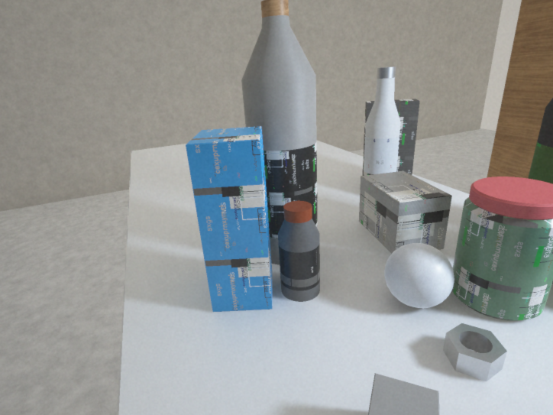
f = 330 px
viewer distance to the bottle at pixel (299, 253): 351mm
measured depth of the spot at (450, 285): 328mm
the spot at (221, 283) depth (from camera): 352mm
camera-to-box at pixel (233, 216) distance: 321mm
